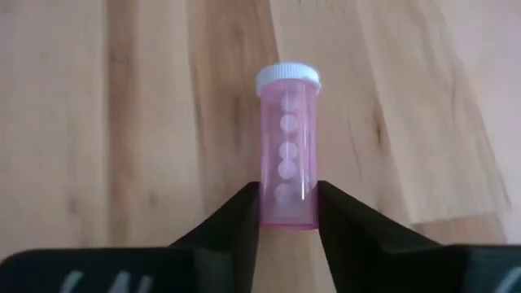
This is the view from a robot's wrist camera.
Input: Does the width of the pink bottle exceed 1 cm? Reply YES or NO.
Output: YES
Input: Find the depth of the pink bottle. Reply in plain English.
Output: I'd estimate 10.4 cm.
